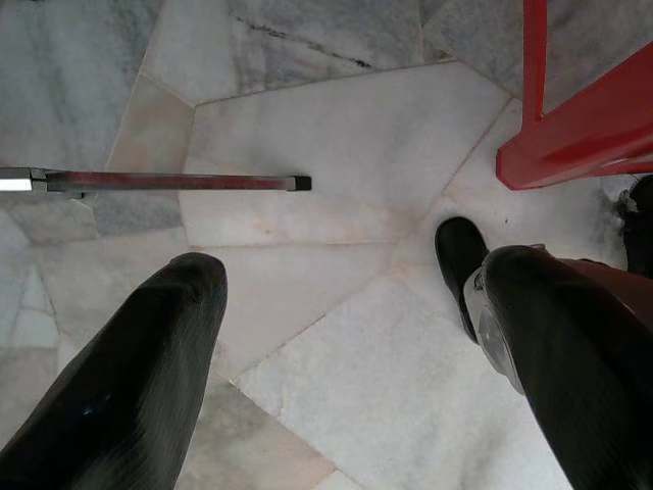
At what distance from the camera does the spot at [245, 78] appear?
Roughly 0.64 metres.

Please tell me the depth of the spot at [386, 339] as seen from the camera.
Roughly 0.64 metres.

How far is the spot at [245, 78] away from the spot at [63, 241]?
Roughly 0.44 metres.

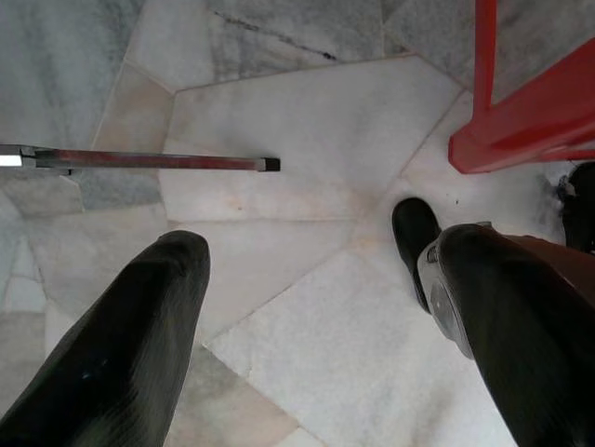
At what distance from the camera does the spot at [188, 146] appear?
Roughly 0.66 metres.

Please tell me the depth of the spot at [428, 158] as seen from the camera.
Roughly 0.59 metres.

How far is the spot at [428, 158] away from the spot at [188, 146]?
Roughly 0.40 metres.

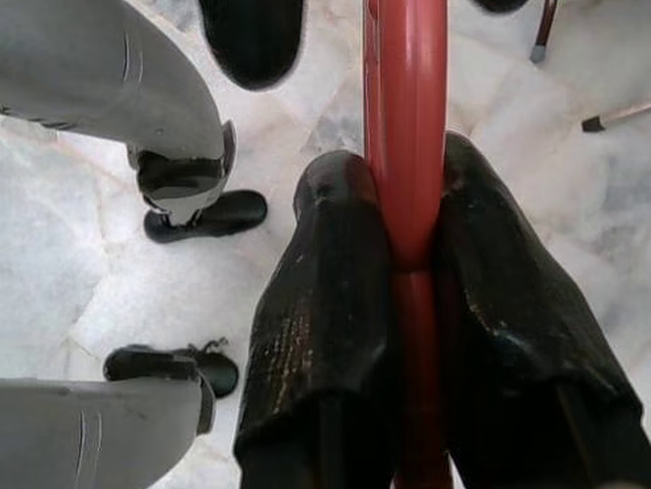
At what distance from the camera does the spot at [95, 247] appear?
Roughly 0.80 metres.

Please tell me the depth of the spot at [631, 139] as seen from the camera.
Roughly 0.82 metres.

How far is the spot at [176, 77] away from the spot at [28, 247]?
Roughly 0.60 metres.

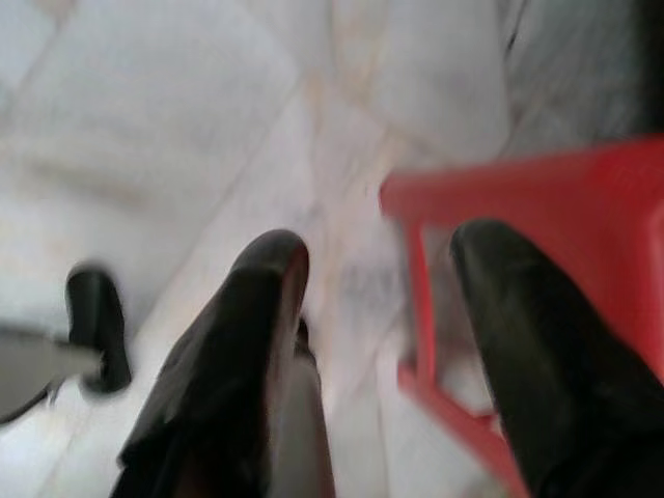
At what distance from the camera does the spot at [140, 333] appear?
Roughly 0.60 metres.

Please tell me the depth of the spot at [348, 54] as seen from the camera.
Roughly 0.62 metres.

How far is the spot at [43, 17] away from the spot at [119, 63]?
Roughly 0.12 metres.

